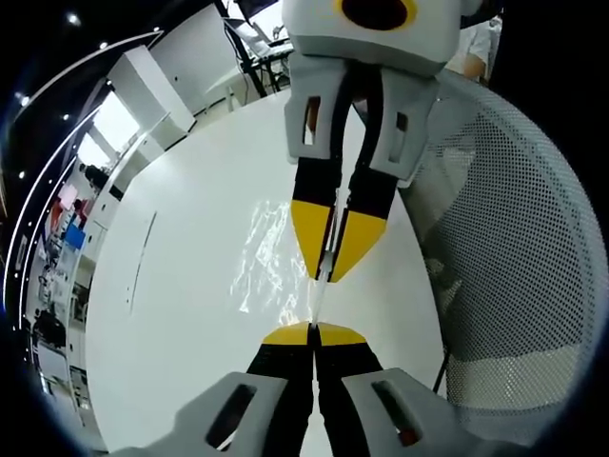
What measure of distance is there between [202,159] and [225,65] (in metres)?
4.267

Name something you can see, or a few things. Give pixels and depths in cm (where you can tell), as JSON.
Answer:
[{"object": "white table", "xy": [181, 287], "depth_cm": 29.0}, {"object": "grey mesh chair", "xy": [514, 256]}, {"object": "clear plastic zip bag", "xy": [271, 256]}]

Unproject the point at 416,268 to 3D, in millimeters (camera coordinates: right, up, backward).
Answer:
(120, -45, -200)

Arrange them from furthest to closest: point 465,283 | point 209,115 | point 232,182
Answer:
point 209,115 > point 232,182 > point 465,283

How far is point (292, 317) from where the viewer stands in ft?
0.710

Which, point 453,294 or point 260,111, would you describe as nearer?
point 453,294

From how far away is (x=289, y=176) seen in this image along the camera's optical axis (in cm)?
33.8

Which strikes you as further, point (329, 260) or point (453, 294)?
point (453, 294)

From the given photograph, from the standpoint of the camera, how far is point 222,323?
9.29 inches

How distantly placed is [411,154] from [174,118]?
14.060 feet

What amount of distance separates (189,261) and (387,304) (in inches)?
12.71

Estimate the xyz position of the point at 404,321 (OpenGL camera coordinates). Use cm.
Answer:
(9.9, -9.6, -17.7)

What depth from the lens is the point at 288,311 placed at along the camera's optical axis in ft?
0.726

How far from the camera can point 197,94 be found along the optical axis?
3.271m

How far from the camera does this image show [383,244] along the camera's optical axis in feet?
0.748

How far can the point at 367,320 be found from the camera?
0.191 meters

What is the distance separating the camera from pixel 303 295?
227mm

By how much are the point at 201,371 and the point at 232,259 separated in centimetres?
18.3
